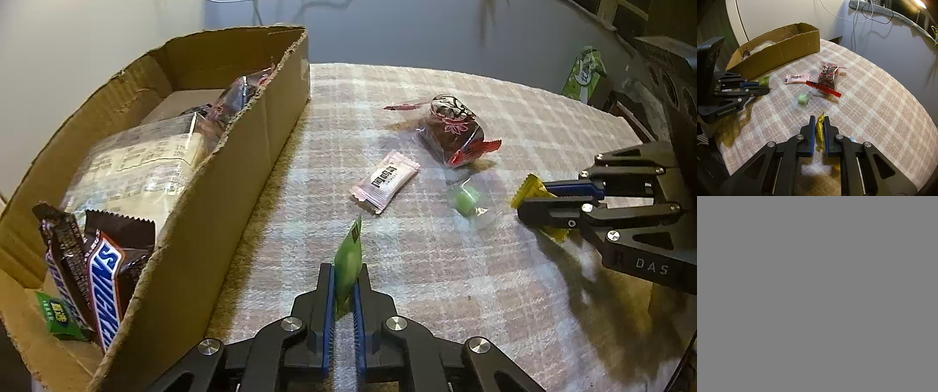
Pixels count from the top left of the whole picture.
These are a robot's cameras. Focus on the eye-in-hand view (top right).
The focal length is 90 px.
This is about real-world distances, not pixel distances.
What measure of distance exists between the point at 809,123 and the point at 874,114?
105mm

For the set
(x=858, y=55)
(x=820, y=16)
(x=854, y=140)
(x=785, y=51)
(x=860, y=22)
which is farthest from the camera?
(x=860, y=22)

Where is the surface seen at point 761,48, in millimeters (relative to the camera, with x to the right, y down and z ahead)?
(-154, -128, 194)

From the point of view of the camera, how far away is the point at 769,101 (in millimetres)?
153

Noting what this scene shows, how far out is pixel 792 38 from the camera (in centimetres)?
16.7

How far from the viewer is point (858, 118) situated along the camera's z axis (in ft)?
0.42

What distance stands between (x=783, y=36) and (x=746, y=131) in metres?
0.33

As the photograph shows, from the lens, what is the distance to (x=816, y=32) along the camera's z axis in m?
0.18

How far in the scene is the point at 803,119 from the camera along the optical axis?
13.3 cm

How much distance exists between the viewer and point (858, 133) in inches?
4.55

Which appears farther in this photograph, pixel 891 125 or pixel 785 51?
pixel 785 51

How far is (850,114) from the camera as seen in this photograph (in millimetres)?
133

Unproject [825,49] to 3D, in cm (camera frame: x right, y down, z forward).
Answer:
(2.1, -12.8, 23.8)

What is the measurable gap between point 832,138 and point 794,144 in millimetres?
35

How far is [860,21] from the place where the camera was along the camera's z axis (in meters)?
0.42

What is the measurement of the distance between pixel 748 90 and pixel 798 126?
103 millimetres
